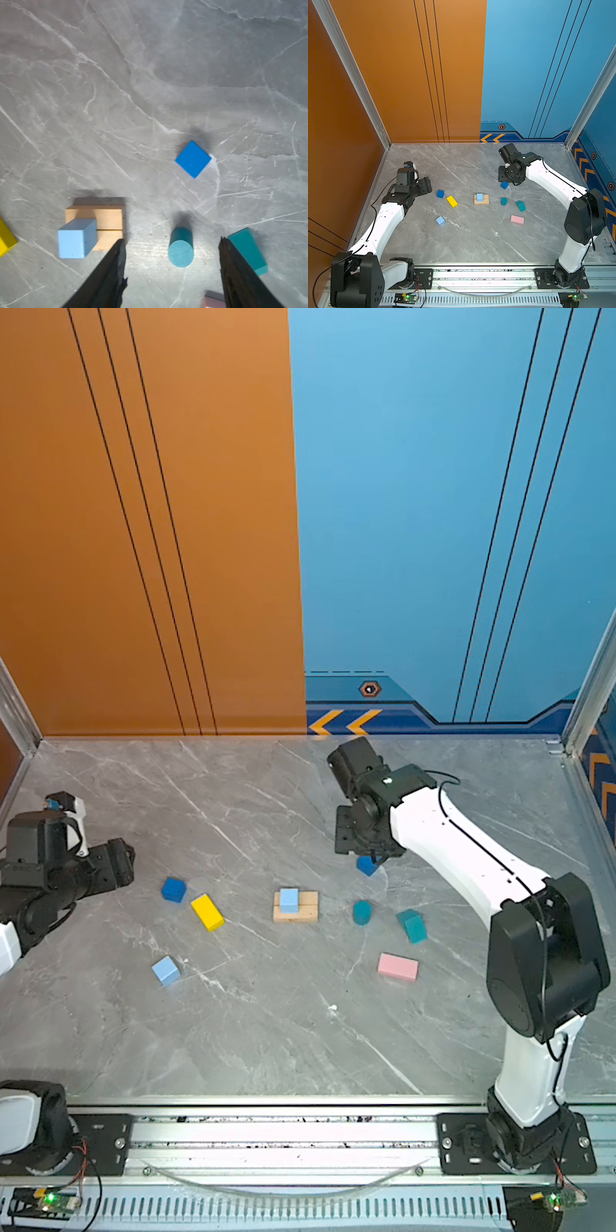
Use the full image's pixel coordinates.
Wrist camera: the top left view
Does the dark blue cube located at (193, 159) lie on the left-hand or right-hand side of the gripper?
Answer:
To reach the dark blue cube located at (193, 159), the hand has to go right.
